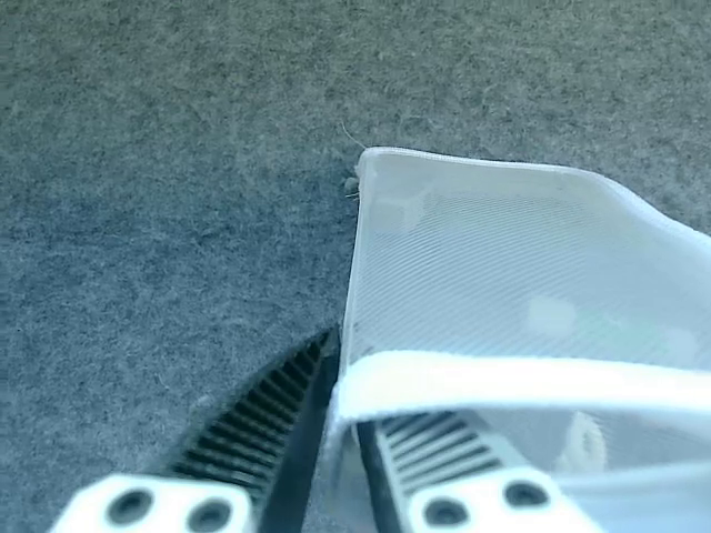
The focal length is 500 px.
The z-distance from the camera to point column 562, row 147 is 28.7 cm.
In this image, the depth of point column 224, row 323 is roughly 26.5 cm.
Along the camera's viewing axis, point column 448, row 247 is 24.4 cm out.
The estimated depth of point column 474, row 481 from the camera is 7.7 cm.
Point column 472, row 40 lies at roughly 30.5 cm from the camera.
